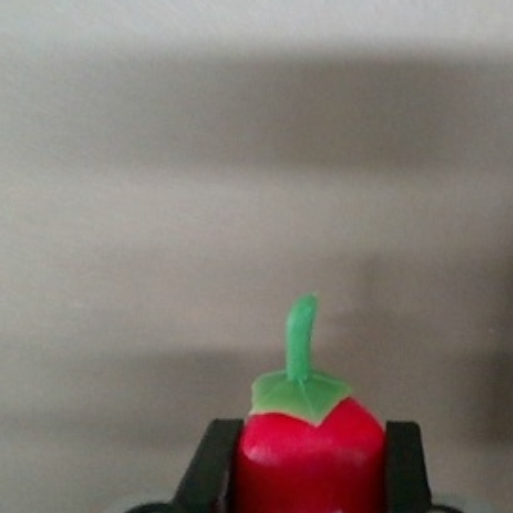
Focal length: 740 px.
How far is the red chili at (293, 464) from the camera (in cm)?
14.5
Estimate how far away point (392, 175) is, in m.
0.191
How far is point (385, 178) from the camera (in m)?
0.191
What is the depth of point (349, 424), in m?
0.144
